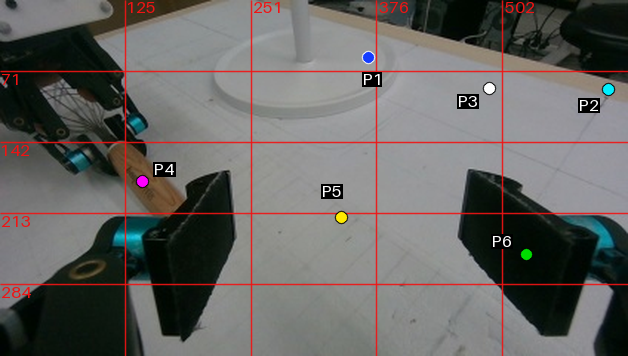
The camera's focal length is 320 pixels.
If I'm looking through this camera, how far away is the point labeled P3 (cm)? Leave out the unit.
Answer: 31.8
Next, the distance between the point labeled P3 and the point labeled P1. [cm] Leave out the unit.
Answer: 13.2
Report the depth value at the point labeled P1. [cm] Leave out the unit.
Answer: 36.6
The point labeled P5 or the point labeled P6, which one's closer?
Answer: point labeled P6
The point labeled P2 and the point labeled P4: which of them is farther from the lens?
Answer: point labeled P2
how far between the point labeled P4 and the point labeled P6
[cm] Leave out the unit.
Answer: 23.1
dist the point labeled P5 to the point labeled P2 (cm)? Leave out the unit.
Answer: 29.5
